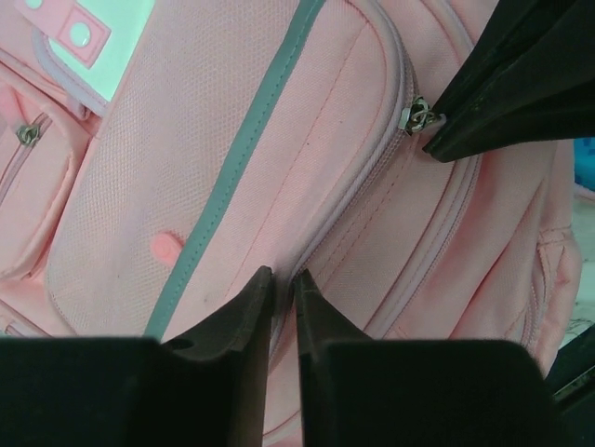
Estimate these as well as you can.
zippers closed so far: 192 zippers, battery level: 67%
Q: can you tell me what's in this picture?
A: a close-up of pink fabric with zippers and a grey-green strip, with black gripper fingers in front and one of them at a zipper pull.
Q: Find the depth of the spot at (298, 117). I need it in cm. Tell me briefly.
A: 14.2 centimeters, roughly.
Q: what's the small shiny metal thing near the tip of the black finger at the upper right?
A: it's a metal zipper pull.
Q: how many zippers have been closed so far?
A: 192 zippers
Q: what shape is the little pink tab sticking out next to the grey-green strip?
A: it's rounded at the end.
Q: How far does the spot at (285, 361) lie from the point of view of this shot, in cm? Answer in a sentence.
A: It's roughly 15.3 centimeters from the lens.
